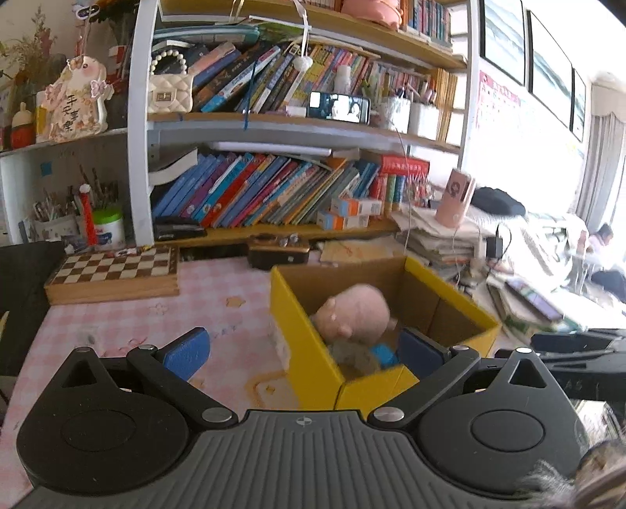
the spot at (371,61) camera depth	0.65 meters.
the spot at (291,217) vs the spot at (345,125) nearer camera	The spot at (345,125).
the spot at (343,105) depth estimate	0.63 meters.
